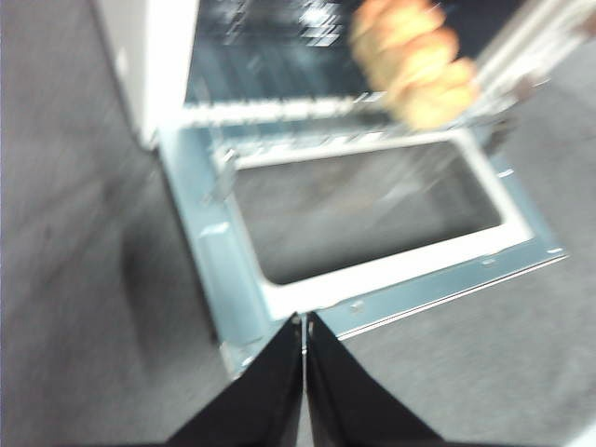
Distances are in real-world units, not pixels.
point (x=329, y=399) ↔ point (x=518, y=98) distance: 0.40 m.
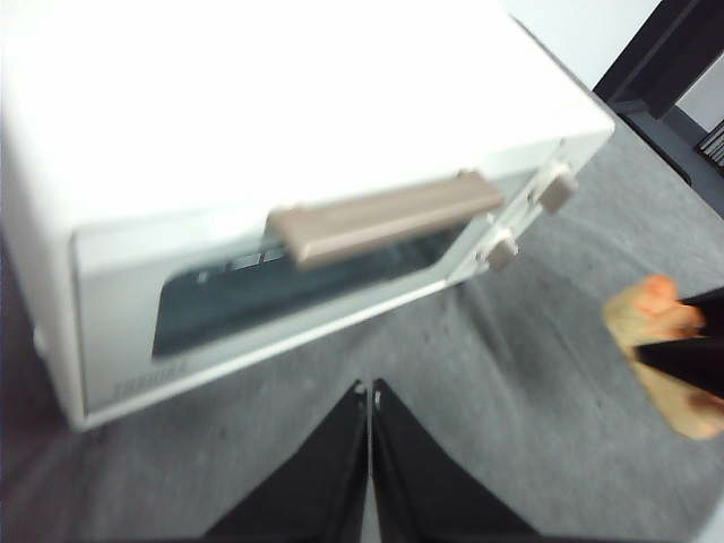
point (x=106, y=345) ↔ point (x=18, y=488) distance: 0.13 m.
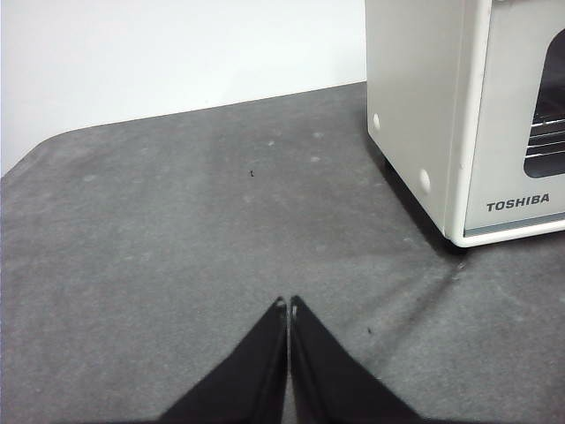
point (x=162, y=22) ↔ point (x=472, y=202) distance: 0.56 m.
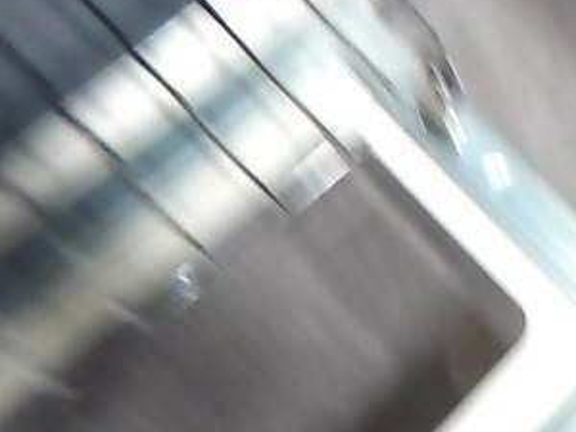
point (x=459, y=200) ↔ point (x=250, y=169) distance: 0.08 m.
